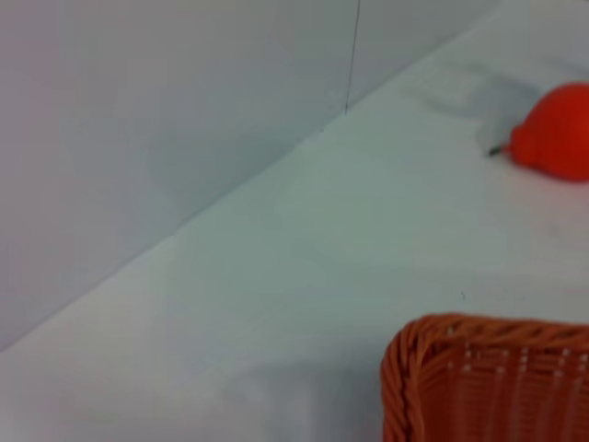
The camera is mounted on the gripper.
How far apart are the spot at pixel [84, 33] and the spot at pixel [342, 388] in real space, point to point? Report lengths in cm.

22.8 centimeters

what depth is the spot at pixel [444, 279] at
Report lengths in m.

0.375 meters

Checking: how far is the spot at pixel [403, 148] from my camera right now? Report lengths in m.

0.479 meters

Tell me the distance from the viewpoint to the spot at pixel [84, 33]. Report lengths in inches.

10.5 inches

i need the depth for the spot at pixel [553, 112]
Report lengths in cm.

43.4 centimeters

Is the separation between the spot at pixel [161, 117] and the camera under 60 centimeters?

yes

